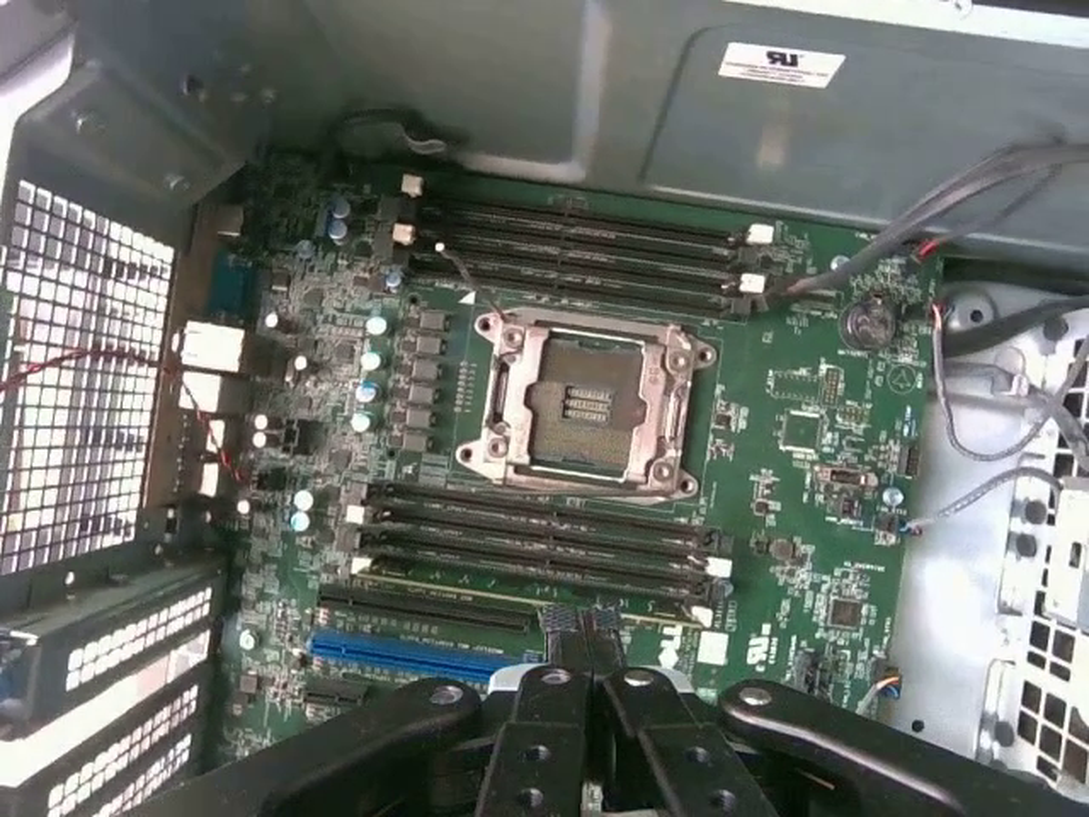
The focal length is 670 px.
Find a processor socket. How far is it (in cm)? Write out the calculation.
Pixel: (587, 390)
Opposite edges: (488, 393), (684, 417)
Size in pixels = √((684 - 488)² + (417 - 393)²) = 197 px
Actual size ≈ 8.3 cm
Depth = focal length · actual size / size in pixels = 670 · 8.3 / 197 = 28.2 cm
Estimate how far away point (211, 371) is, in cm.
26.5
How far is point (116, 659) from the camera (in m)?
0.219
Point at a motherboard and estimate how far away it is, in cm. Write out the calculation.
Pixel: (535, 400)
Opposite edges: (239, 458), (916, 440)
Size in pixels = √((916 - 239)² + (458 - 440)²) = 677 px
Actual size ≈ 29.3 cm
Depth = focal length · actual size / size in pixels = 670 · 29.3 / 677 = 29.0 cm
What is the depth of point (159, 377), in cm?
25.6
